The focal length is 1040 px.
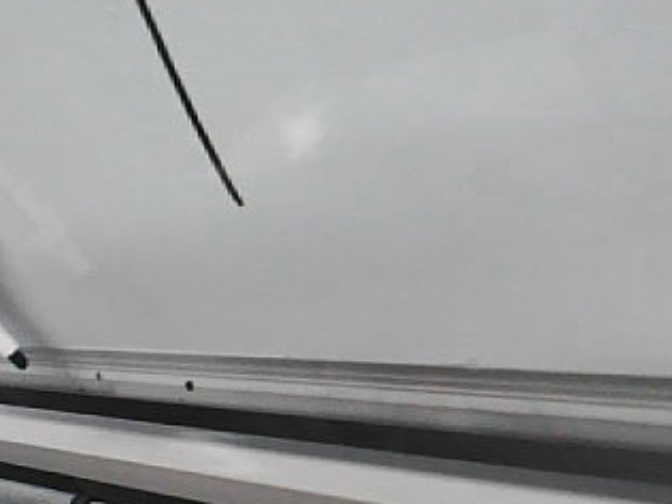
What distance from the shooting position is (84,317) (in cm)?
33.2

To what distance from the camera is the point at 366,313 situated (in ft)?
0.831

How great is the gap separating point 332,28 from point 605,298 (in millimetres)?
76

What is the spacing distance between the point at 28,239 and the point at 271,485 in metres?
0.112

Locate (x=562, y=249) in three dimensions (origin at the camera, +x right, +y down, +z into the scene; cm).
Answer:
(4.4, 0.0, 21.2)

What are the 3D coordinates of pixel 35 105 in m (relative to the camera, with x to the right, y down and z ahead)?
(-0.077, -0.038, 0.264)

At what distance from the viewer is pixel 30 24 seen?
24.4cm

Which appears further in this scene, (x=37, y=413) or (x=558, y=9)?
(x=37, y=413)

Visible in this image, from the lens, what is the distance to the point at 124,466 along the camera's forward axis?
1.298 ft

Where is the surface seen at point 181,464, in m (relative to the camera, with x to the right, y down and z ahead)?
(-0.055, 0.077, 0.368)

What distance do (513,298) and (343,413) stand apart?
0.073 meters

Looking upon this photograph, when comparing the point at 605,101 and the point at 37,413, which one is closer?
the point at 605,101

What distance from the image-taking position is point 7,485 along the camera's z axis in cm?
52.1

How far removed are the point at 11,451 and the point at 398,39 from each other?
329 mm

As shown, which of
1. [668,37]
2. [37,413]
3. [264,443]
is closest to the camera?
[668,37]

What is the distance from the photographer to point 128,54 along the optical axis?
0.234 m

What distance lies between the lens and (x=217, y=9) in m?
0.212

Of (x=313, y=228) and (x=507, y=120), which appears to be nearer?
(x=507, y=120)

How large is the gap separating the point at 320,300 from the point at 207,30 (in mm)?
75

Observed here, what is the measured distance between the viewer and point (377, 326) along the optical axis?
255mm

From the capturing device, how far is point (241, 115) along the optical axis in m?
0.229

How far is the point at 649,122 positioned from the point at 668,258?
0.029m

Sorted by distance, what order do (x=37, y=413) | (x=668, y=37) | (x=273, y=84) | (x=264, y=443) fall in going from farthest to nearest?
1. (x=37, y=413)
2. (x=264, y=443)
3. (x=273, y=84)
4. (x=668, y=37)
